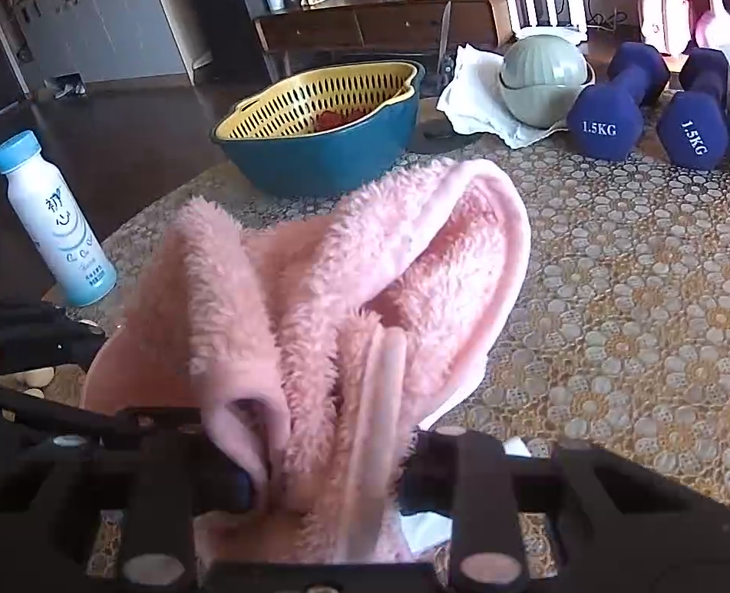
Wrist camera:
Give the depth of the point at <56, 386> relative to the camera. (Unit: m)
0.377 metres from the camera.
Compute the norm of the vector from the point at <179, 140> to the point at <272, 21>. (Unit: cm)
Straight line: 68.1 centimetres.
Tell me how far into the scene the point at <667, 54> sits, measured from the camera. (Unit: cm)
Its depth is about 139.3 centimetres.
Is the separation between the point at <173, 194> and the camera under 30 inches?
yes
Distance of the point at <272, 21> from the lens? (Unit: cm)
Roughly 232.8 centimetres from the viewpoint.
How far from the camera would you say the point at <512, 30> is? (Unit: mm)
That's 1763 millimetres.
